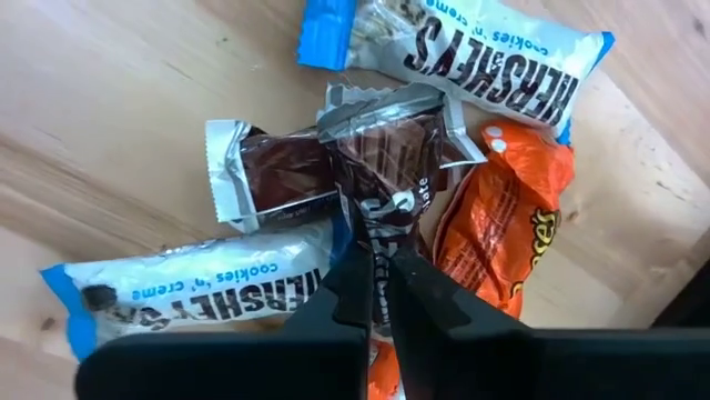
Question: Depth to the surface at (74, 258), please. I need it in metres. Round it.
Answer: Roughly 0.10 metres from the viewpoint.

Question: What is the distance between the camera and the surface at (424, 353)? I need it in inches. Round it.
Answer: Maybe 3 inches.

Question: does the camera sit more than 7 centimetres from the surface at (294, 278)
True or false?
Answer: True

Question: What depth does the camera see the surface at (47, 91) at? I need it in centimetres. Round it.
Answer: The surface at (47, 91) sits about 9 centimetres away.

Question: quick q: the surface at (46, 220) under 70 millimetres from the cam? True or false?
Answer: False

